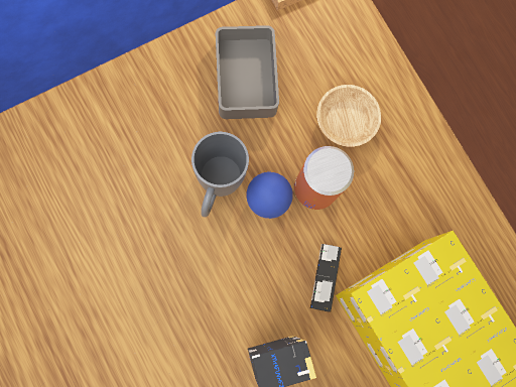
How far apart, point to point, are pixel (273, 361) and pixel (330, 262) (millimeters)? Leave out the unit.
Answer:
207
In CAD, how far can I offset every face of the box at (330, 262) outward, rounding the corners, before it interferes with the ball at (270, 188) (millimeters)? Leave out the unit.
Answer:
71
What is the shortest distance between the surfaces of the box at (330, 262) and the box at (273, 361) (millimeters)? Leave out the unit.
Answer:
46
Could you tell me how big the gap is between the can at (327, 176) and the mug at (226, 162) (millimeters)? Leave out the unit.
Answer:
72
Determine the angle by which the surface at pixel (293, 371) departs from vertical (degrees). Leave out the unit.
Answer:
90
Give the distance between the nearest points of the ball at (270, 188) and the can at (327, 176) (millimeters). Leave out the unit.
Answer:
8
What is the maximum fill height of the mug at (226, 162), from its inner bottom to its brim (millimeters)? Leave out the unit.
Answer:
98
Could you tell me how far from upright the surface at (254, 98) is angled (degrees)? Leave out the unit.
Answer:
90
